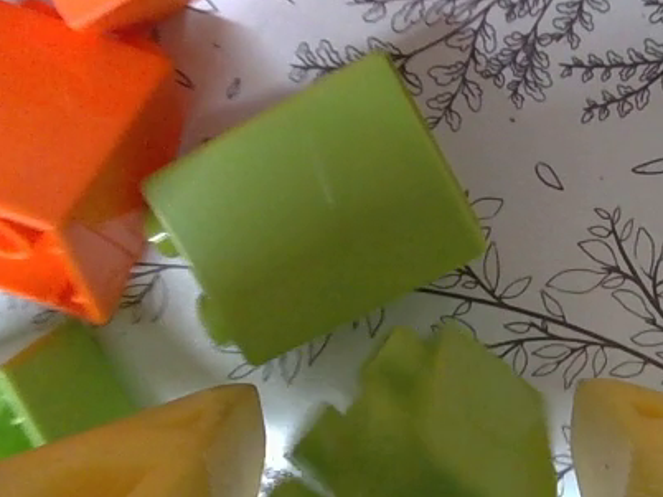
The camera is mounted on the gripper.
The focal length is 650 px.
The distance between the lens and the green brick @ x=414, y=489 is 0.077 metres.
